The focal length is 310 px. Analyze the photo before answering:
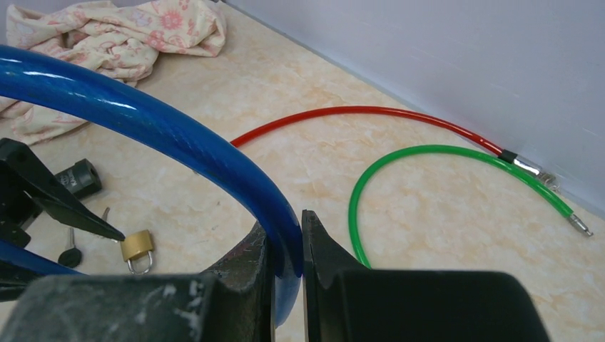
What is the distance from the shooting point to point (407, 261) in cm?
40.0

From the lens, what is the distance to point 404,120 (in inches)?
21.47

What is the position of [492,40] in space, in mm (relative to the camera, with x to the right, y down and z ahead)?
(269, -189, 432)

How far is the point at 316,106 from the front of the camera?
1.847ft

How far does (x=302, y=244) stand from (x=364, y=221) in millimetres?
338

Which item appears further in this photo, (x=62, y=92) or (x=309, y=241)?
(x=309, y=241)

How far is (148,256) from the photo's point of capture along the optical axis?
0.399 meters

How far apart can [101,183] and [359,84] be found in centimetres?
47.6

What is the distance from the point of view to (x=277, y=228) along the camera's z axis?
10.1 centimetres

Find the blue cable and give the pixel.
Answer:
(178, 135)

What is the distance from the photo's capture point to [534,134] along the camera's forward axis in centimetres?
46.9

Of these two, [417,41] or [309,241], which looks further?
[417,41]

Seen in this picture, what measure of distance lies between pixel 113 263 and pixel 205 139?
0.405 meters

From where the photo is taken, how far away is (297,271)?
114 mm

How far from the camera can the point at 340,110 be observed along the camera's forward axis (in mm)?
550

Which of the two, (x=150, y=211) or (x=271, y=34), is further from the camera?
(x=271, y=34)

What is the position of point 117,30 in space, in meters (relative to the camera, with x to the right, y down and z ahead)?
(-0.350, -0.270, 0.575)

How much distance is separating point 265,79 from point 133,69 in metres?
0.240

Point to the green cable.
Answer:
[442,148]
